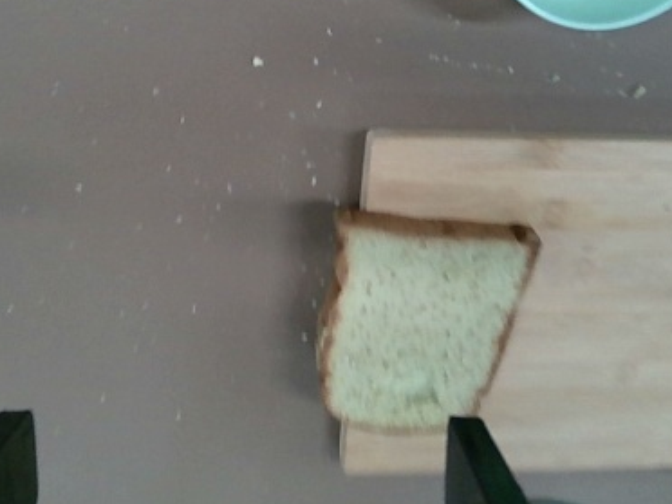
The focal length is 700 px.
Q1. Edge to edge, how wide is the slice, in inches? Leave out the unit.
A1. 4.3

